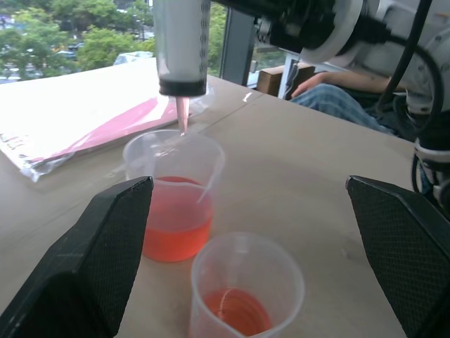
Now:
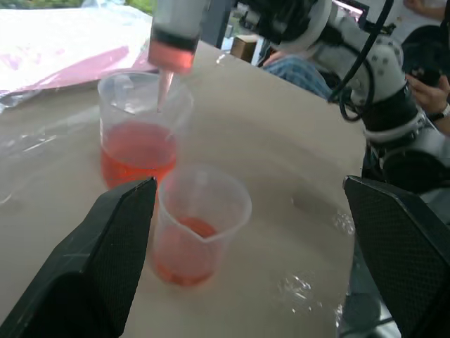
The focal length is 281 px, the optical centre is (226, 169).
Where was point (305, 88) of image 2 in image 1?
[340, 117]
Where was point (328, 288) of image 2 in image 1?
out of view
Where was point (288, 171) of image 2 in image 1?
[335, 216]
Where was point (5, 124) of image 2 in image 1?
[41, 191]
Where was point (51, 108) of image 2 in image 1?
[84, 170]
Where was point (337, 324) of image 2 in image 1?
out of view
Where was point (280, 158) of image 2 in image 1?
[324, 201]
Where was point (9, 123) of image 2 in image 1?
[44, 190]
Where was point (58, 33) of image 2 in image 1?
[90, 93]
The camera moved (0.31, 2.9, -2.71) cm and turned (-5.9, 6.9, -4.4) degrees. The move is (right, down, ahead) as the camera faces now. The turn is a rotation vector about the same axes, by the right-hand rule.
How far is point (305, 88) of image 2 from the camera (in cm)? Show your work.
Same point in image 1: (340, 117)
Lens distortion: small
With the camera's turn undone = (340, 117) rotated by (5.9, -6.9, 4.4) degrees = (309, 97)
Parallax in y = 97 - 88 = 9 px, too small to triangulate
Depth by eye ≈ 79.4 cm
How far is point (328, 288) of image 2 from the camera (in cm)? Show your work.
Same point in image 1: out of view, so can't triangulate
Depth by eye ≈ 28.0 cm
